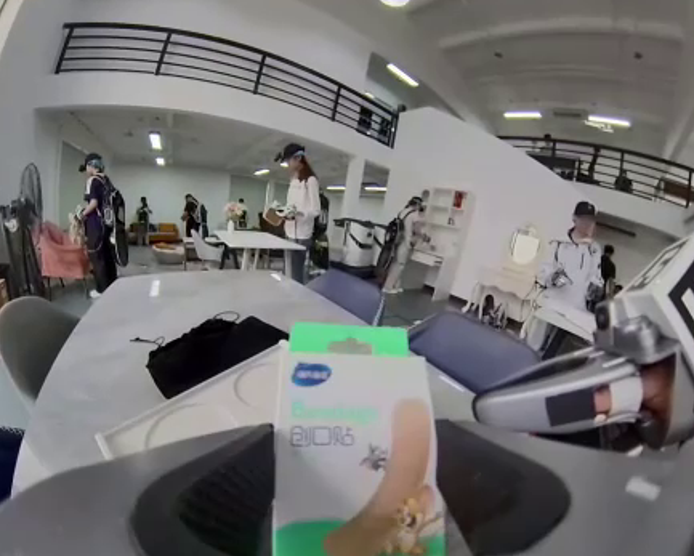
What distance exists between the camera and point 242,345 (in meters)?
0.40

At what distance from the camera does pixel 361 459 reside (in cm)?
7.5

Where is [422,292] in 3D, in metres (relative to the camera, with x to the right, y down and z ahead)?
(1.303, 0.234, 4.071)

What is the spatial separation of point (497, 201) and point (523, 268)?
109.1 centimetres

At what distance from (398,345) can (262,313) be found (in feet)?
1.77

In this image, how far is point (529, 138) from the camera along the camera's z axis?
3.37m

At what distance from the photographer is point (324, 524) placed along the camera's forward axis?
59 mm

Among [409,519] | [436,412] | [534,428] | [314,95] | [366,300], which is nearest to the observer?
[409,519]

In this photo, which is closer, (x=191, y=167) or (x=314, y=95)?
(x=314, y=95)

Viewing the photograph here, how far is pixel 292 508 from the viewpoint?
6.1cm

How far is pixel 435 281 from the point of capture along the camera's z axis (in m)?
3.97

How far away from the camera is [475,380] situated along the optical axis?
1.491ft

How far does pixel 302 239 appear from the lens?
2115mm

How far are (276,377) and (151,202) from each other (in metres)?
5.99

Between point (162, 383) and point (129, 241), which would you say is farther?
point (129, 241)

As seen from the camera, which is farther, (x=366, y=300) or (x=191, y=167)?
(x=191, y=167)

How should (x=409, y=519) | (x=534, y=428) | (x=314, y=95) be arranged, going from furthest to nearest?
(x=314, y=95)
(x=534, y=428)
(x=409, y=519)

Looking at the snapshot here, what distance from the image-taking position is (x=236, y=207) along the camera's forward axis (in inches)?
87.07

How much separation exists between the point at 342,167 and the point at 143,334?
16.314 feet

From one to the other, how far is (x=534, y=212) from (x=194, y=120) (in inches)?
202.72

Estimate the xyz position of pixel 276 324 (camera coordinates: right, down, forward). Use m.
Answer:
(-0.164, 0.106, 0.541)

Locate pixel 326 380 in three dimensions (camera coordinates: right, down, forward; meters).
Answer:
(-0.008, 0.041, 0.091)

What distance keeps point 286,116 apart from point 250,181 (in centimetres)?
228.2
